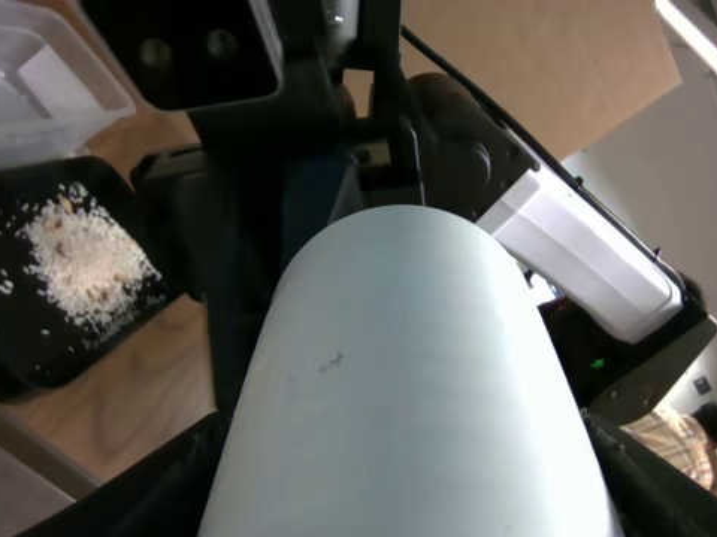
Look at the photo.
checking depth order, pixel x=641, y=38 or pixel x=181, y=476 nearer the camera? Pixel x=181, y=476
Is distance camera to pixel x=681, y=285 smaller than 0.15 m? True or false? False
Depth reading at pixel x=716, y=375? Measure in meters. 3.619 m
